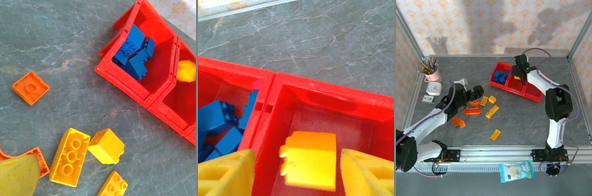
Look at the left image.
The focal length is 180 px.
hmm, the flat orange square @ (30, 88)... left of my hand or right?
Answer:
left
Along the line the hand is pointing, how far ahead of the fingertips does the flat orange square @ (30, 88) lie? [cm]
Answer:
13.4
